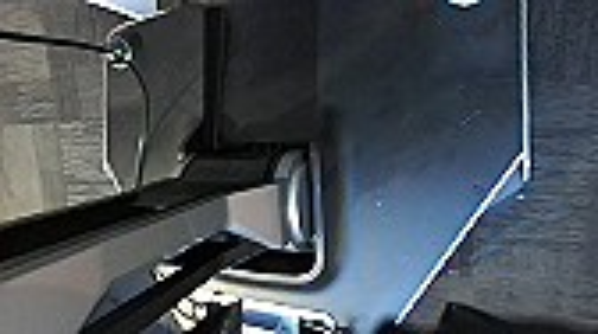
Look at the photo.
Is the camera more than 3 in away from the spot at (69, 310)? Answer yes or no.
yes
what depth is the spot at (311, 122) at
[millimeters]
453 mm
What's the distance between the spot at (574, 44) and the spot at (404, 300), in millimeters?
531 mm
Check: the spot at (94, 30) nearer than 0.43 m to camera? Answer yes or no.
no
